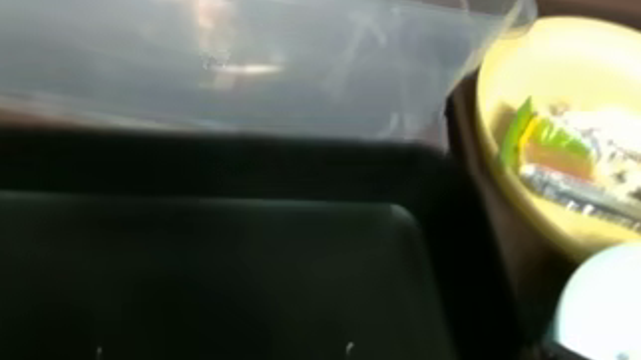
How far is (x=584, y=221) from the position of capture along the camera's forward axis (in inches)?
14.21

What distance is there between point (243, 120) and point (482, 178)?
0.13 meters

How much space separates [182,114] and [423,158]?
0.386 ft

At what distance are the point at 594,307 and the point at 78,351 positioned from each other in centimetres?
21.6

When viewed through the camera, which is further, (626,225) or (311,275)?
(626,225)

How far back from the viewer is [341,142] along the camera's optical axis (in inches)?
11.74

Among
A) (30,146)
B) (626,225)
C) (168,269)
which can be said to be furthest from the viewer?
(626,225)

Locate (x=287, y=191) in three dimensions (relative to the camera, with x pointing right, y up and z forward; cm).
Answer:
(-1.7, -0.6, 31.3)

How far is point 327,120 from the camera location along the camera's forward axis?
326 millimetres

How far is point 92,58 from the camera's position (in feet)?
0.92

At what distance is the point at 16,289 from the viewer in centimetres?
25.3

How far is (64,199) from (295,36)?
12.7cm

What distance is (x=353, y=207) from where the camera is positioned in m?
0.33

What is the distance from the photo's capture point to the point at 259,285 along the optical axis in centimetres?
28.9

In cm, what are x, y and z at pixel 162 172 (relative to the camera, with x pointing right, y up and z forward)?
(-7.2, 0.4, 28.7)

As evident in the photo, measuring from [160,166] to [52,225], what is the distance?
2.15 inches

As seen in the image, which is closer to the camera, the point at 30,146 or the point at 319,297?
the point at 30,146

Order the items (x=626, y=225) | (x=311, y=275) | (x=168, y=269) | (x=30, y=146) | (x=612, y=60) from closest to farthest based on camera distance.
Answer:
(x=30, y=146)
(x=168, y=269)
(x=311, y=275)
(x=626, y=225)
(x=612, y=60)

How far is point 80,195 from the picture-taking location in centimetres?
28.4

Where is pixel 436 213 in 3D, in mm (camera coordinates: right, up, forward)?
(53, -16, 324)

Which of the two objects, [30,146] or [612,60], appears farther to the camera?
[612,60]

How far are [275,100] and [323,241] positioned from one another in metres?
0.07

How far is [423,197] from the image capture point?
12.83 inches
